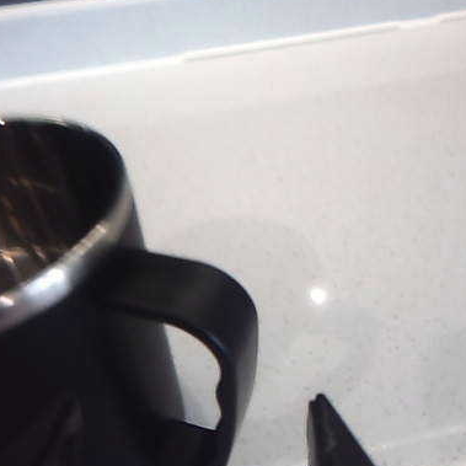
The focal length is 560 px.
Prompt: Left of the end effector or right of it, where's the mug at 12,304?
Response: left

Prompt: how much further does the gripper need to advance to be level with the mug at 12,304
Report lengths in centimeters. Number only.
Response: 2.0

